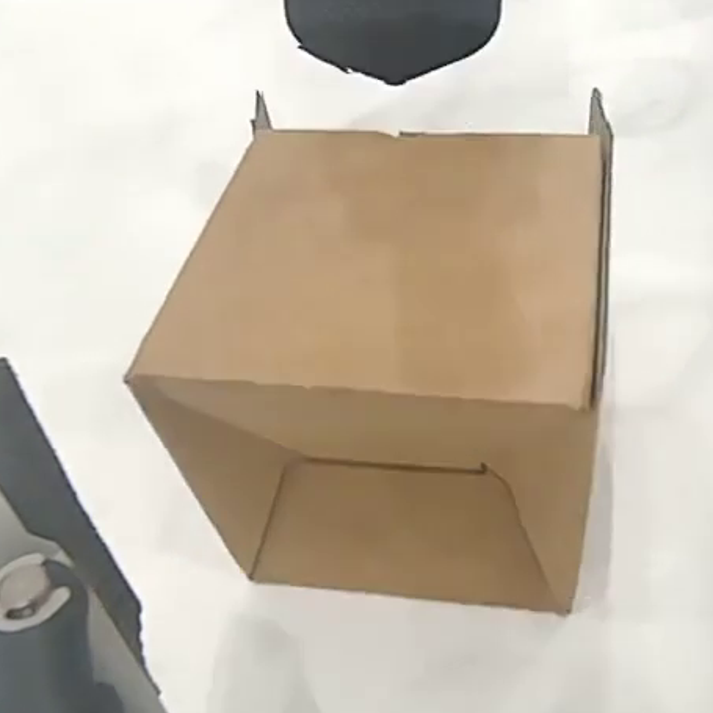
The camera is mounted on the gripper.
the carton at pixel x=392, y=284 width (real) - 3.3 in.
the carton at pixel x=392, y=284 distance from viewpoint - 5.5 in.
